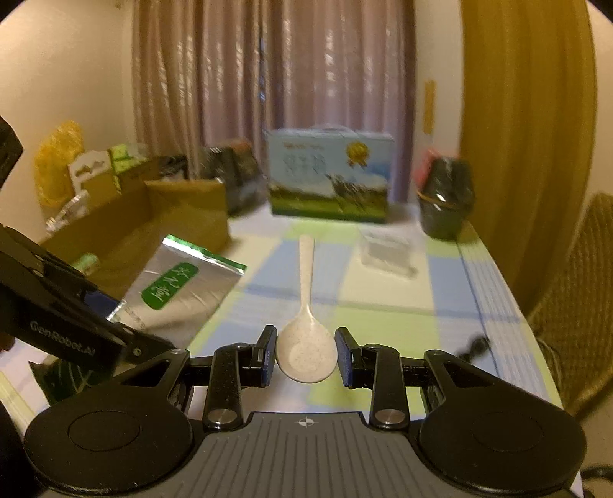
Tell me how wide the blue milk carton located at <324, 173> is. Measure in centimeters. 27 centimeters
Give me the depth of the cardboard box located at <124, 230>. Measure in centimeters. Somewhere near 50 centimeters.
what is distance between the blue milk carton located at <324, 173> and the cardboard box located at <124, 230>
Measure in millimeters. 443 millimeters
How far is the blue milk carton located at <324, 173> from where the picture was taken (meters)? It's about 0.60 meters away.
